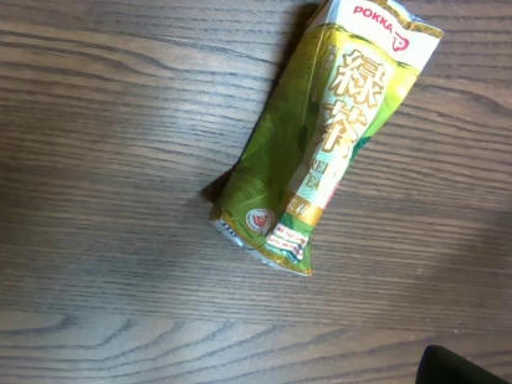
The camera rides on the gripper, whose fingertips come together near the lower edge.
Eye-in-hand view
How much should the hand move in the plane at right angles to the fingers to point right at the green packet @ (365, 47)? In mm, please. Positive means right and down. 73, -65
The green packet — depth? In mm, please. 172
